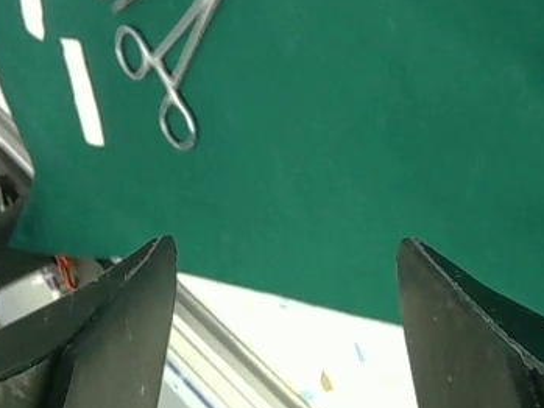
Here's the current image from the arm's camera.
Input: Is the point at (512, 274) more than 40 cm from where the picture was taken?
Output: no
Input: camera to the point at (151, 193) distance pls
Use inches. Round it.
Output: 16 in
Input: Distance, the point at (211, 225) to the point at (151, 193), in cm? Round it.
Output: 6 cm
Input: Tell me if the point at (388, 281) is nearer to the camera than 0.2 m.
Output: no
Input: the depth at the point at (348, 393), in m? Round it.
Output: 0.33 m
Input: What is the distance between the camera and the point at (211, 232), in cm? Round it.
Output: 36 cm
